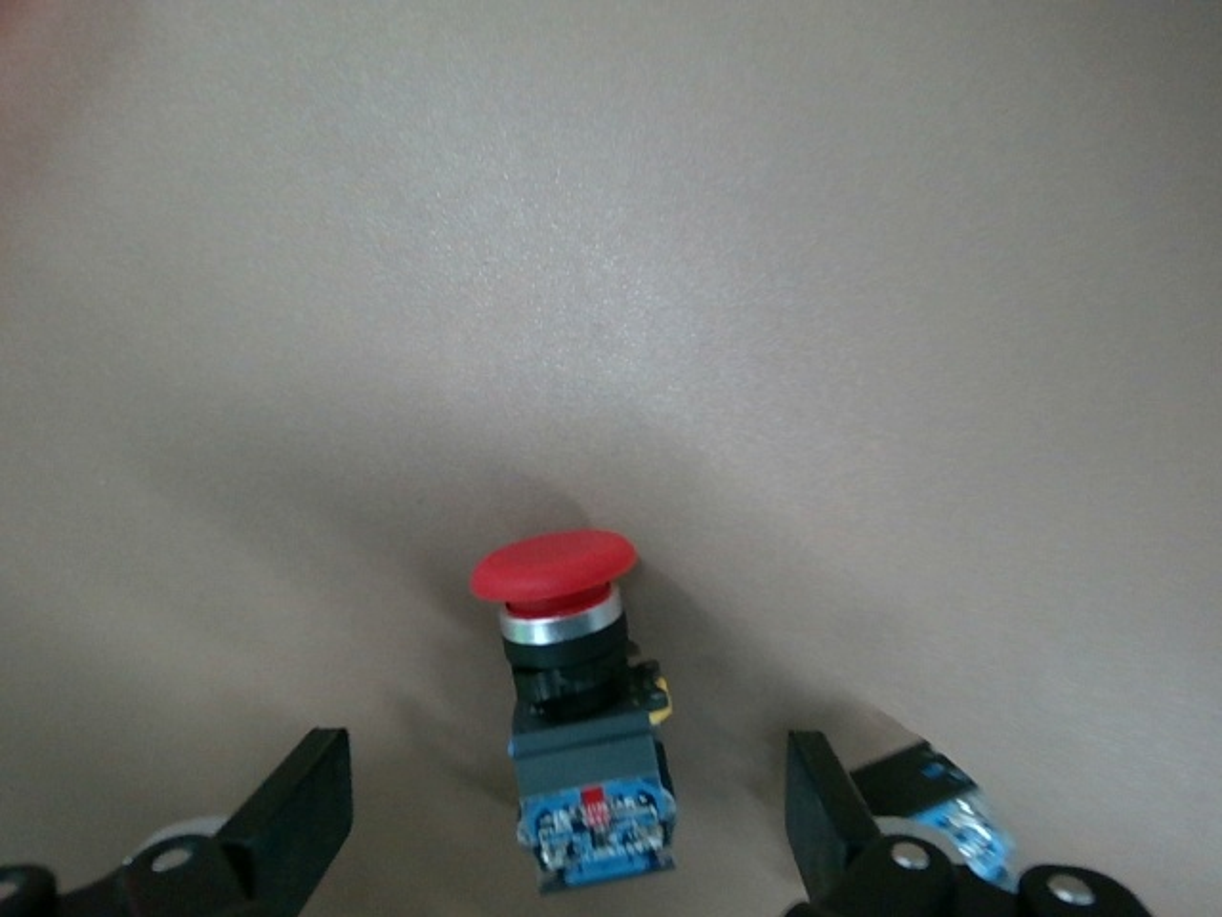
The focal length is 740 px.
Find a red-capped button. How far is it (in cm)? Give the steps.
Location: (562, 572)
Edges: (472, 586), (634, 563)
Span in pixels = √((634 - 472)² + (586 - 563)²) = 164 px
True span ≈ 3.9 cm
Distance = focal length · true span / span in pixels = 740 · 3.9 / 164 = 17.6 cm
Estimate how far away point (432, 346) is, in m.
0.188
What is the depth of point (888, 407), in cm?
19.5
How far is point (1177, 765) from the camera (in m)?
0.207
